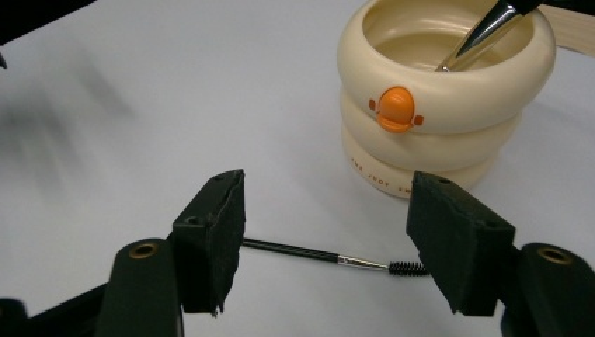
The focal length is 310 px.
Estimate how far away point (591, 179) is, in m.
0.192
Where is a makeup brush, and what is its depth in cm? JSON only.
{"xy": [493, 31], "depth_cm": 14.7}
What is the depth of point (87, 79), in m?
0.356
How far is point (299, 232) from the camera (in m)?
0.204
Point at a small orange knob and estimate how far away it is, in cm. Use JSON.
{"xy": [397, 107], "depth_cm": 13.4}
